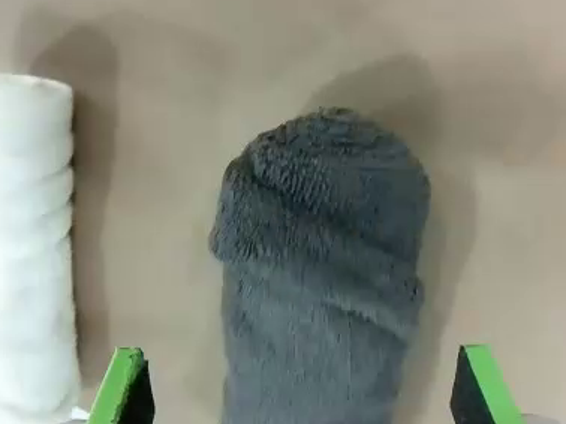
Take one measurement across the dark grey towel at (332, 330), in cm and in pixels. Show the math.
Actual size: about 6.6 cm
Opposite edges: (224, 323), (413, 336)
Size in pixels = sqrt((413 - 224)^2 + (336 - 323)^2) = 189 px
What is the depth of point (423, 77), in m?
0.203
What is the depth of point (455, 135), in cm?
20.5
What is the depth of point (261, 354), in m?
0.178
